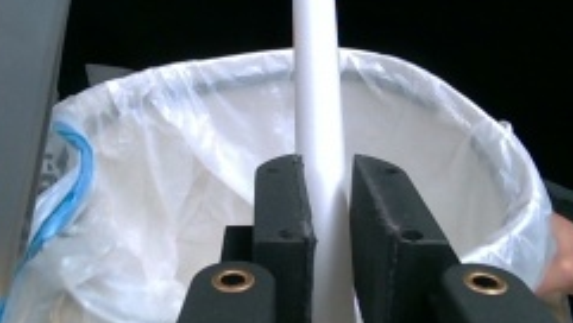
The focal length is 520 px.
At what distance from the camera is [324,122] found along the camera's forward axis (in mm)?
114

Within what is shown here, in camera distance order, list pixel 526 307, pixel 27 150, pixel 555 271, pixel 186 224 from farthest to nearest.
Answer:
1. pixel 555 271
2. pixel 186 224
3. pixel 27 150
4. pixel 526 307

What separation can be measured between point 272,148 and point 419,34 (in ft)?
2.840

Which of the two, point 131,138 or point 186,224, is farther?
point 186,224

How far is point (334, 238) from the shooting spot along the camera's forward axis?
98 mm

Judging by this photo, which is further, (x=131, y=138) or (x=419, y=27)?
(x=419, y=27)

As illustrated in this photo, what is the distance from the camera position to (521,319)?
0.063 metres

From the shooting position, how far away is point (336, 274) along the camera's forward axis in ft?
0.309

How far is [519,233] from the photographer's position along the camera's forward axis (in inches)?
7.38

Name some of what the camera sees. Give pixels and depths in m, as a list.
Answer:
- stick (319, 117): 0.115 m

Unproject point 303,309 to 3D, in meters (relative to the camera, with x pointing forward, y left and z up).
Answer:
(0.080, -0.003, -0.023)

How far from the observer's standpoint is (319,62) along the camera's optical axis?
12.5 centimetres

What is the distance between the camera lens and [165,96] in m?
0.281

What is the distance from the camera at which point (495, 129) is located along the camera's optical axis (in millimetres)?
243

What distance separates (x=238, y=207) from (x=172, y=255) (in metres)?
0.049

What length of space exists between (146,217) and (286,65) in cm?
12.0

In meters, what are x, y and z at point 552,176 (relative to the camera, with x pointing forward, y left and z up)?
(1.197, -0.616, -0.036)

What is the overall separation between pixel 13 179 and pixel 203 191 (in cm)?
20.8
